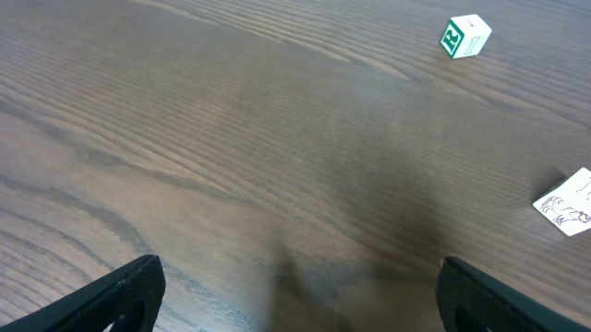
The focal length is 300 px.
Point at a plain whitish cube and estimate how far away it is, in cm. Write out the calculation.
Position in the image: (466, 33)
Endpoints: (447, 27), (482, 45)
Size in the image = √((482 - 447)² + (45 - 27)²) = 39 px
True size ≈ 4.0 cm
Depth = focal length × true size / size in the image = 300 × 4.0 / 39 = 30.8 cm
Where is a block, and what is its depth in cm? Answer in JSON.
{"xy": [563, 204], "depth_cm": 20.3}
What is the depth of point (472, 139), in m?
0.258
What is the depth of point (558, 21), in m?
0.350
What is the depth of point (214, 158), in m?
0.247
